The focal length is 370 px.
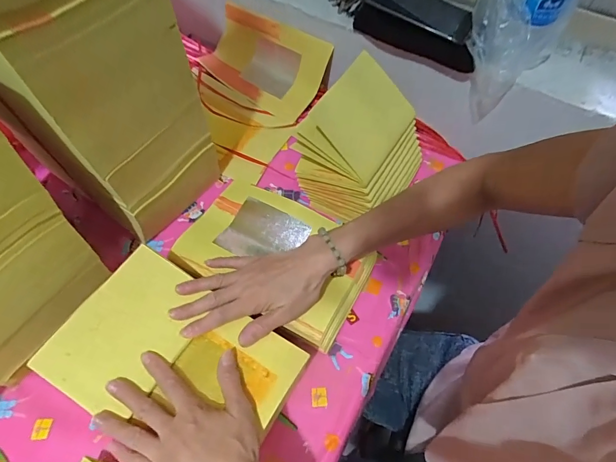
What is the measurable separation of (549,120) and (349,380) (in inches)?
17.76

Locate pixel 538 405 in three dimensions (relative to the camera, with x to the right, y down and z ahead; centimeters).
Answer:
(15.7, 11.9, 24.9)

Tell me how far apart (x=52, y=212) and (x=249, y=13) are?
0.515 m

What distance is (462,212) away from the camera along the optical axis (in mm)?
410

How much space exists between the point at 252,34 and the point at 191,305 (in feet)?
1.794

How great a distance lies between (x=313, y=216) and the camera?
500 millimetres

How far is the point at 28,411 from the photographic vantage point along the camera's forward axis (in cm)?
42.0

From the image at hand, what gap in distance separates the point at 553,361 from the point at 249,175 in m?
0.470

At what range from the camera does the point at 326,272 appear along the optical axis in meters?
0.400

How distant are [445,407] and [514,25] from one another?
0.501 metres

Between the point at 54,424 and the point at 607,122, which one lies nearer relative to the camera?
the point at 54,424

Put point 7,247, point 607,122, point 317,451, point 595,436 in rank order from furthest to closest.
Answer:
point 607,122 → point 317,451 → point 7,247 → point 595,436

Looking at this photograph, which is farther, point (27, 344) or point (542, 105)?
point (542, 105)

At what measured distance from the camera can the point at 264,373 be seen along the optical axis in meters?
0.376

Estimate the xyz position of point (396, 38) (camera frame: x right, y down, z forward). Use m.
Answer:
(0.131, -0.287, 0.546)

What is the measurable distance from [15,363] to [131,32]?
38.2 centimetres

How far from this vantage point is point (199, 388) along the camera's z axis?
37.5 cm

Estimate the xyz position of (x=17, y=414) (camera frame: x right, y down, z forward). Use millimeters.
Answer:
(-334, 210, 420)

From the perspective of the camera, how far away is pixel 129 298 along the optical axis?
0.400 meters

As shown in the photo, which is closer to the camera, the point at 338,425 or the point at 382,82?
the point at 338,425

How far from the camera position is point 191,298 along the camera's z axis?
416mm

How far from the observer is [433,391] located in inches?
20.71

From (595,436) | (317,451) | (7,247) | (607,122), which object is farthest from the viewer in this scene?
(607,122)
